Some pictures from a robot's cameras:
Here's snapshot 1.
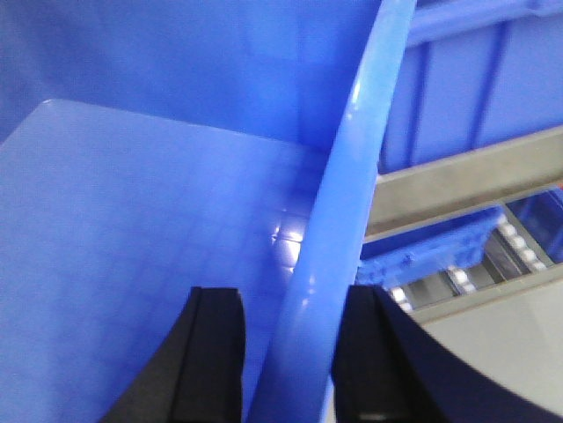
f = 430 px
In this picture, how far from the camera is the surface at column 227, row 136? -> The surface at column 227, row 136 sits 37.0 centimeters from the camera.
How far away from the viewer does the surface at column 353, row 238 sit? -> The surface at column 353, row 238 lies at roughly 13.1 centimeters from the camera.
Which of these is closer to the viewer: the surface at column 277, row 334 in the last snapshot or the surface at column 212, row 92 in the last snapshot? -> Weighing the surface at column 277, row 334 in the last snapshot against the surface at column 212, row 92 in the last snapshot for camera distance, the nearer is the surface at column 277, row 334 in the last snapshot.
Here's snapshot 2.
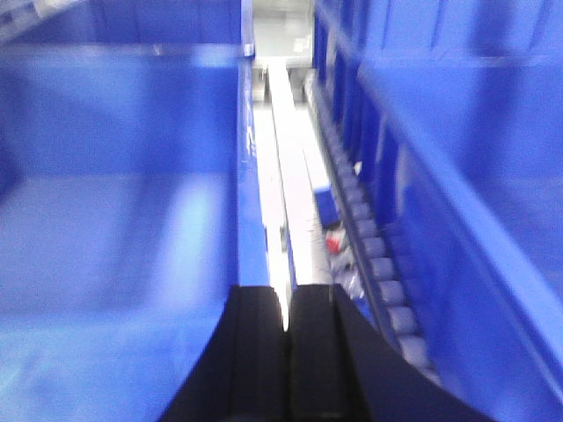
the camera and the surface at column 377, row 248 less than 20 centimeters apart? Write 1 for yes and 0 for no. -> 0
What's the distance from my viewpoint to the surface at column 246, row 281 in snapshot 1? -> The estimated depth of the surface at column 246, row 281 in snapshot 1 from the camera is 29.5 centimeters.
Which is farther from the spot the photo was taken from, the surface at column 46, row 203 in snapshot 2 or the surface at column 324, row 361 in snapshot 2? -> Comparing how far the surface at column 46, row 203 in snapshot 2 and the surface at column 324, row 361 in snapshot 2 are from the camera, the farther is the surface at column 46, row 203 in snapshot 2.
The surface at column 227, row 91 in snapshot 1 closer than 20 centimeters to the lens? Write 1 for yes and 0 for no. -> 0
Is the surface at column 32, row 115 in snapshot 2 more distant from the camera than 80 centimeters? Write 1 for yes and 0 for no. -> 0
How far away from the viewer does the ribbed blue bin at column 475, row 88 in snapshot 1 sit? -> The ribbed blue bin at column 475, row 88 in snapshot 1 sits 37.9 centimeters from the camera.
